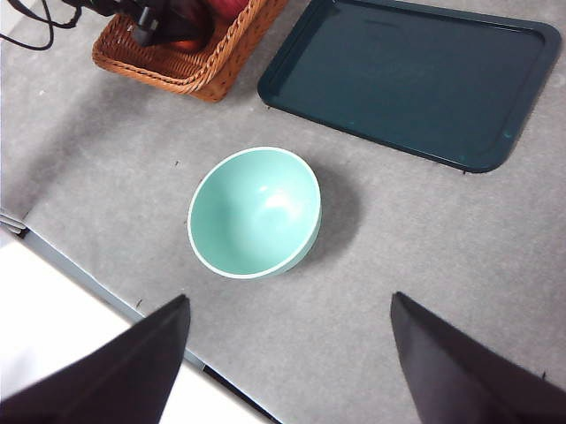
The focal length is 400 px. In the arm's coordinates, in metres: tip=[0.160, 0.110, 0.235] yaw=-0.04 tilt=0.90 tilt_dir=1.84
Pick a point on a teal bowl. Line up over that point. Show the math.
Teal bowl: at (254, 211)
Where the gripper would land: (388, 372)
Offset right in the image ~ -0.113 m
Offset up in the image ~ 0.149 m
Image right, in the arm's axes = (cos(yaw), sin(yaw)) = (cos(-0.04), sin(-0.04)) = (0.999, -0.040)
Image up, in the arm's axes = (-sin(yaw), cos(yaw)) = (0.040, 0.999)
Move = offset right * image right + offset up * image up = -0.113 * (0.999, -0.040) + 0.149 * (0.040, 0.999) = (-0.107, 0.153) m
New position = tip + move = (0.160, 0.110) + (-0.107, 0.153) = (0.053, 0.263) m
Distance to move = sqrt((-0.107)**2 + 0.153**2) = 0.187 m
Lined up before moving (within 0.02 m)? 0.187 >= 0.02, so no
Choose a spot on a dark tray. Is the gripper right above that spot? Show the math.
Dark tray: at (439, 84)
Where the gripper would land: (388, 372)
Offset right in the image ~ 0.075 m
Offset up in the image ~ 0.253 m
Image right, in the arm's axes = (cos(yaw), sin(yaw)) = (cos(-0.04), sin(-0.04)) = (0.999, -0.040)
Image up, in the arm's axes = (-sin(yaw), cos(yaw)) = (0.040, 0.999)
Move = offset right * image right + offset up * image up = 0.075 * (0.999, -0.040) + 0.253 * (0.040, 0.999) = (0.085, 0.250) m
New position = tip + move = (0.160, 0.110) + (0.085, 0.250) = (0.245, 0.360) m
Distance to move = sqrt(0.085**2 + 0.250**2) = 0.264 m
Lined up (within 0.02 m)? 0.264 >= 0.02, so no
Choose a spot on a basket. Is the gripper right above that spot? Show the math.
Basket: at (205, 74)
Where the gripper would land: (388, 372)
Offset right in the image ~ -0.145 m
Offset up in the image ~ 0.278 m
Image right, in the arm's axes = (cos(yaw), sin(yaw)) = (cos(-0.04), sin(-0.04)) = (0.999, -0.040)
Image up, in the arm's axes = (-sin(yaw), cos(yaw)) = (0.040, 0.999)
Move = offset right * image right + offset up * image up = -0.145 * (0.999, -0.040) + 0.278 * (0.040, 0.999) = (-0.134, 0.284) m
New position = tip + move = (0.160, 0.110) + (-0.134, 0.284) = (0.026, 0.394) m
Distance to move = sqrt((-0.134)**2 + 0.284**2) = 0.314 m
Lined up (within 0.02 m)? 0.314 >= 0.02, so no
